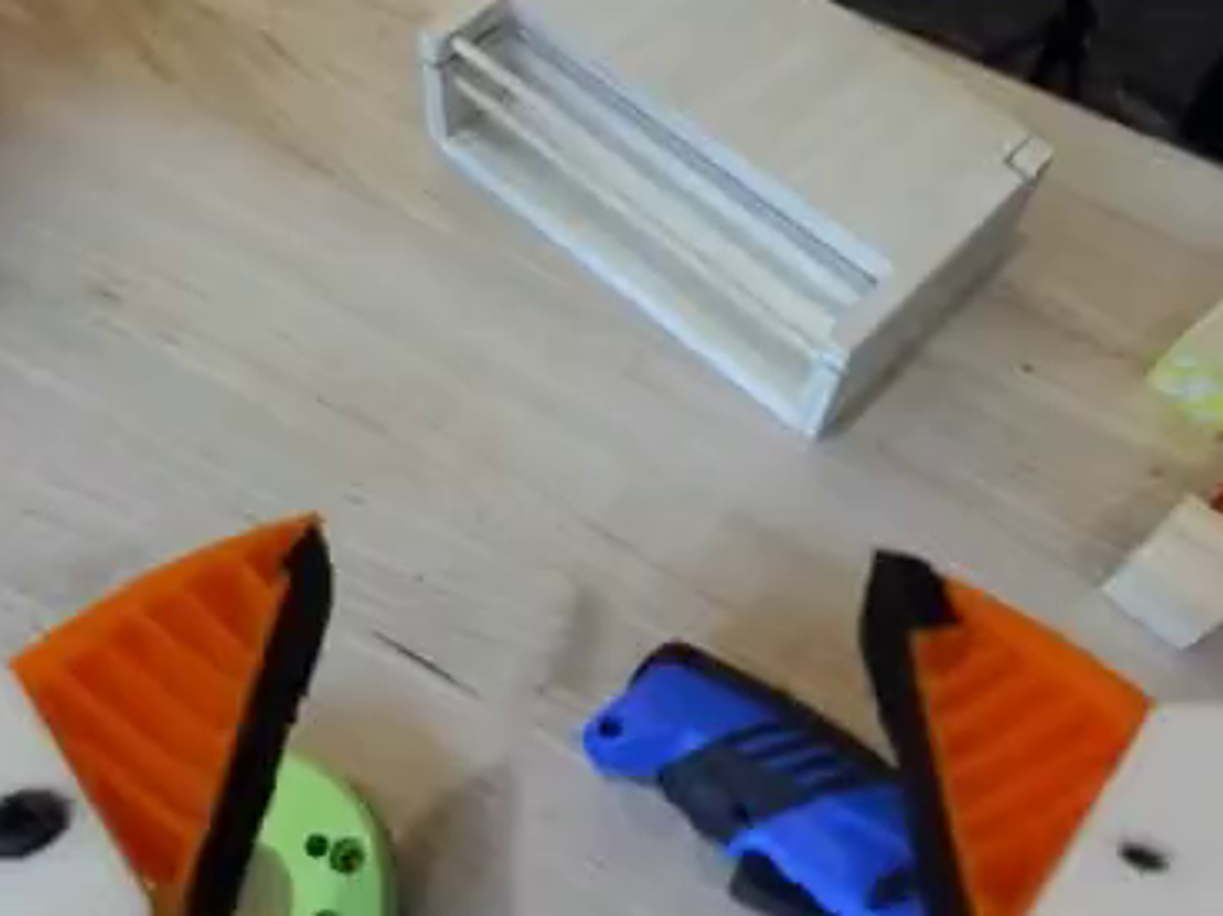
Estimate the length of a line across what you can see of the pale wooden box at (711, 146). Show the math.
Real size ≈ 12.1 cm
Edge pixels: (606, 282), (825, 1)
Apparent size = √((825 - 606)² + (282 - 1)²) = 356 px
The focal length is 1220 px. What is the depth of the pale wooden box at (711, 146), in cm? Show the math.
Depth = focal length × real size / apparent size = 1220 × 12.1 / 356 = 41.5 cm
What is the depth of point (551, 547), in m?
0.385
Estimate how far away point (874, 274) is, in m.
0.376
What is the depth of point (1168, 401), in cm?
41.2
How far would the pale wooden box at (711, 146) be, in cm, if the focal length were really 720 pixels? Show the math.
Depth = focal length × real size / apparent size = 720 × 12.1 / 356 = 24.5 cm
